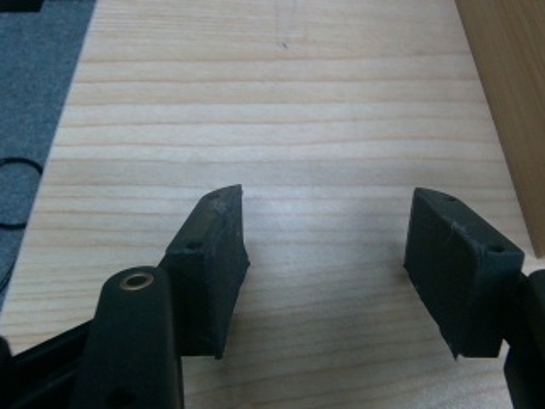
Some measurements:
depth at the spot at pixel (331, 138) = 12.9 cm
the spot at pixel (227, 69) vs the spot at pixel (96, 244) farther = the spot at pixel (227, 69)
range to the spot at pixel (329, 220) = 11.6 cm
